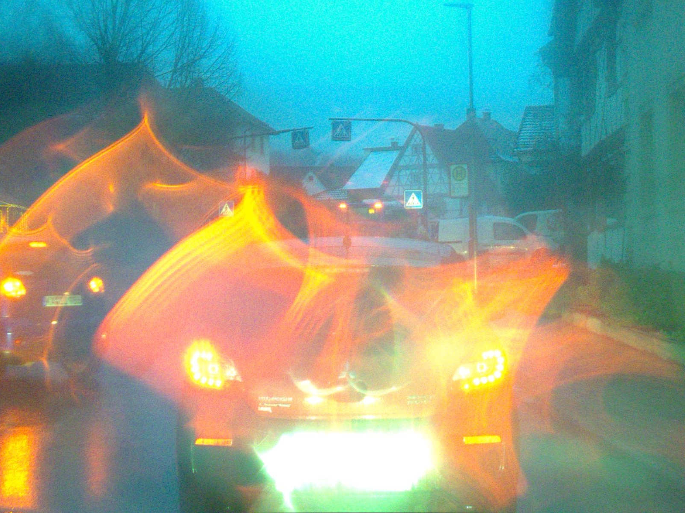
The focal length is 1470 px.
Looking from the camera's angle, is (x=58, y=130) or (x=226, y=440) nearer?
(x=226, y=440)

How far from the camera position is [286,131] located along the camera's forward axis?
70.3m

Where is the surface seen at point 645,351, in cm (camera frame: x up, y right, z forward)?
(-109, 351, 1694)

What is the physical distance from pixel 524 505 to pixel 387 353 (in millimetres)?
881

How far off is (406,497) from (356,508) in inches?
8.8

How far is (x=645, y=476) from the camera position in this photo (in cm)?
906

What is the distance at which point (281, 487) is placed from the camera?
6295 millimetres

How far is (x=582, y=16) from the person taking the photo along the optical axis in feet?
98.9

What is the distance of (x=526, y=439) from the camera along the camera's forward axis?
634 cm

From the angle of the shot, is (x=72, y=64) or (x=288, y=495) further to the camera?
(x=72, y=64)

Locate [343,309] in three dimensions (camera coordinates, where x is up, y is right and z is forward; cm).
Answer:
(-23, 0, 644)

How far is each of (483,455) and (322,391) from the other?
75 centimetres

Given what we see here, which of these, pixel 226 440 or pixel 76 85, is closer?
pixel 226 440

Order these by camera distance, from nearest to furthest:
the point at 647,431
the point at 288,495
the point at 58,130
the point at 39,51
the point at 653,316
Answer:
the point at 288,495 → the point at 647,431 → the point at 653,316 → the point at 58,130 → the point at 39,51

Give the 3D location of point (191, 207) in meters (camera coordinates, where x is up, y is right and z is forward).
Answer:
(2.33, -7.23, 70.09)

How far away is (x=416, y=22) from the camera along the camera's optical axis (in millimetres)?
6087

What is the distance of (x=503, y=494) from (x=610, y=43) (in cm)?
2227

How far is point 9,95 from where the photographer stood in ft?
96.5

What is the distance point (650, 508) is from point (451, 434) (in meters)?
2.23

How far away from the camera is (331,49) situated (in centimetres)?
642

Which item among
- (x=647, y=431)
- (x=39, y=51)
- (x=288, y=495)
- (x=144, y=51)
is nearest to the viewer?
(x=288, y=495)

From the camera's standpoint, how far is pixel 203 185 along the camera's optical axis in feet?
231

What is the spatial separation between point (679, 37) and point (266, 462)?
12761 millimetres
